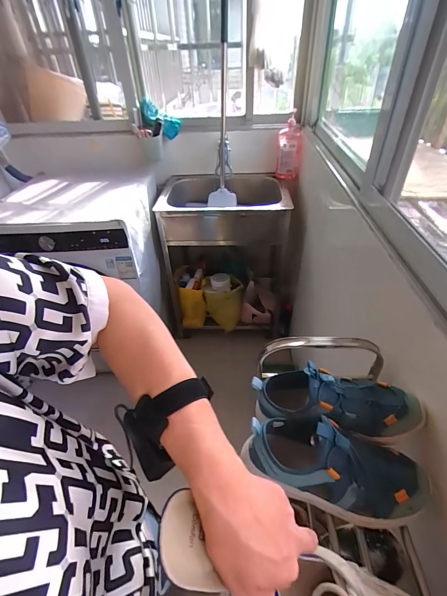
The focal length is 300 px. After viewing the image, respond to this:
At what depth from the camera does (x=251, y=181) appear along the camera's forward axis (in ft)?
4.767

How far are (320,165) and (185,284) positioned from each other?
0.865 meters

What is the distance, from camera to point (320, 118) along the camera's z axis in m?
1.128

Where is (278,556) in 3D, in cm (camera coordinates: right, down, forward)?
(4.4, 20.5, 23.6)

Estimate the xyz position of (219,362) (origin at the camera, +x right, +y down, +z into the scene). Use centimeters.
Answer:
(-2.5, 38.3, 177.6)

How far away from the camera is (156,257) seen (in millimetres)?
1454

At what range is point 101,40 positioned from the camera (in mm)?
1673

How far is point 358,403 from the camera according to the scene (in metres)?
0.453

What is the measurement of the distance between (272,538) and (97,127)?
164.9cm

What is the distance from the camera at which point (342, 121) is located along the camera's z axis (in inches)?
51.87

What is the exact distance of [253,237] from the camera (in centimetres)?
133.2

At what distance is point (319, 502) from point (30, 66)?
2171mm

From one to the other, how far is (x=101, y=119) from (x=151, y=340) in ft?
4.981

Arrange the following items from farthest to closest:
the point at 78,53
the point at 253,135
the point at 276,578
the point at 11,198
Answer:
the point at 78,53
the point at 253,135
the point at 11,198
the point at 276,578

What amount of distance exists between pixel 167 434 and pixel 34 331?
139mm

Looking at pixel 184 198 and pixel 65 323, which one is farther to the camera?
pixel 184 198

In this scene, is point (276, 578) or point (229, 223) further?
point (229, 223)

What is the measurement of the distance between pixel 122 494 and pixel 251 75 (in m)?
1.421

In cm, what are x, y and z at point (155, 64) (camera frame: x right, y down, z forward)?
(-41.1, -141.4, 183.3)

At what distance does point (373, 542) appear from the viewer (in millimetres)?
482

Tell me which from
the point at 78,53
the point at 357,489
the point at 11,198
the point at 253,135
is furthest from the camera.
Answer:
the point at 78,53

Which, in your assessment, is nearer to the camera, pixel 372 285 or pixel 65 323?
pixel 65 323

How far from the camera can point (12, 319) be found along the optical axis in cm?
22.0
